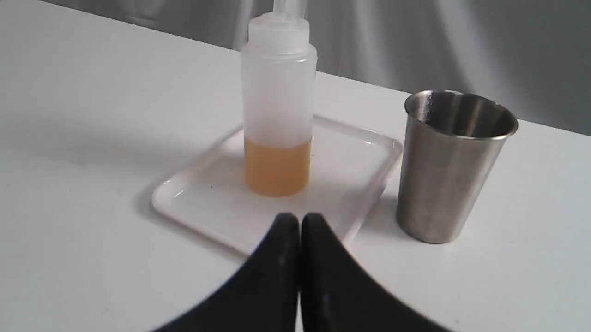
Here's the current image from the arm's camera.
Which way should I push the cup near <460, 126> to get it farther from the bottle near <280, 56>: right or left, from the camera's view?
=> right
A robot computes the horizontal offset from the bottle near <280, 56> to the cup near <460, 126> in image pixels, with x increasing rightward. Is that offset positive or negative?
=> positive
